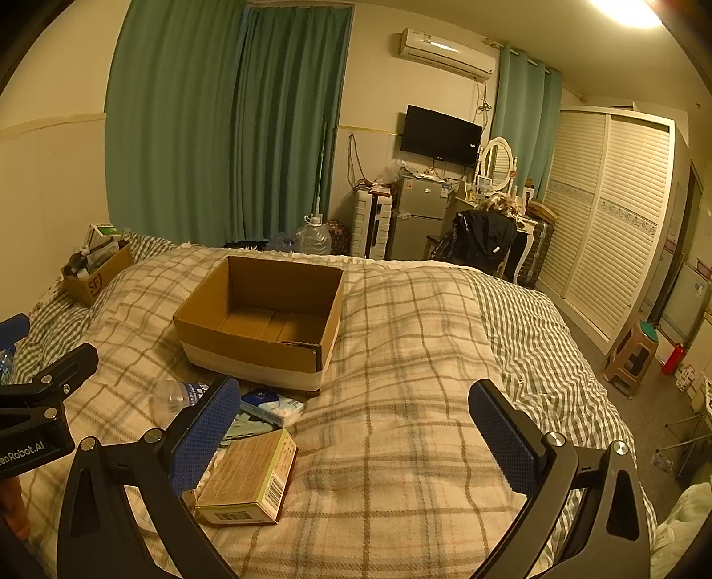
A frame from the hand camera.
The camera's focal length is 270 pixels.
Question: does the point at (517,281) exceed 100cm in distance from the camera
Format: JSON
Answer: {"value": true}

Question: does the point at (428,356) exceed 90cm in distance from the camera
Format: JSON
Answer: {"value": false}

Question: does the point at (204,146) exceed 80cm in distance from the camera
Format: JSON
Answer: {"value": true}

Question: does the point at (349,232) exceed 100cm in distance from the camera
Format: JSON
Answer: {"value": true}

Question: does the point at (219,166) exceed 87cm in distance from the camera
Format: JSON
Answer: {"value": true}

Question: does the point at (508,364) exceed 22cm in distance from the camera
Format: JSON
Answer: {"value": true}

